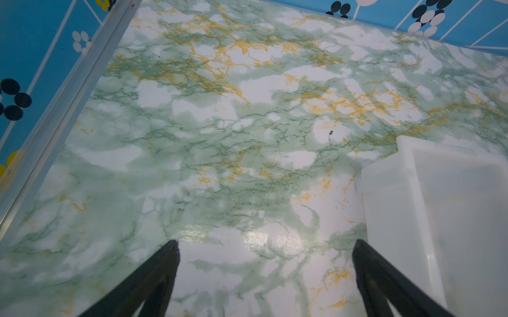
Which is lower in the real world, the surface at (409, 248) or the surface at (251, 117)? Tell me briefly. It's the surface at (251, 117).
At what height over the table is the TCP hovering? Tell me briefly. The tips are 108 mm up.
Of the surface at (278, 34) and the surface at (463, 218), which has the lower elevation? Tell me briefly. The surface at (278, 34) is lower.
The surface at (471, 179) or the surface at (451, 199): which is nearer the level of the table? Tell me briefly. The surface at (451, 199) is lower.
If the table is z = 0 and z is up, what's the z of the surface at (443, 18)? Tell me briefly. It's 18 mm up.
